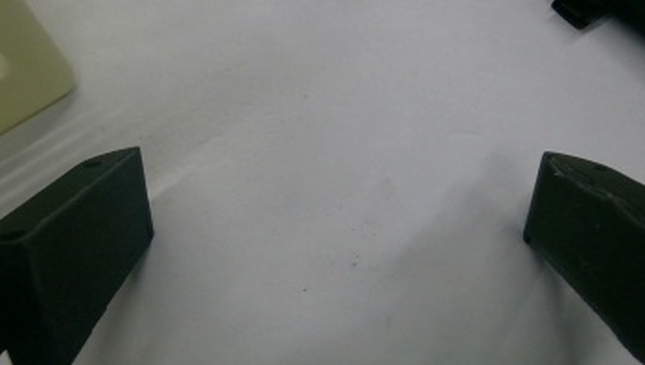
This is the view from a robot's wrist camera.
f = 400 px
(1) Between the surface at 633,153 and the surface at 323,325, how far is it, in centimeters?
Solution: 9.8
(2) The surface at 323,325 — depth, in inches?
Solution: 3.5
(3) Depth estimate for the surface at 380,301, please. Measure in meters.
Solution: 0.092
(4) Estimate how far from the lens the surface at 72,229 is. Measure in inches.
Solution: 2.5
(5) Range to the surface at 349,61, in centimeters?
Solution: 12.1
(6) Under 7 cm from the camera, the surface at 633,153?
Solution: No.
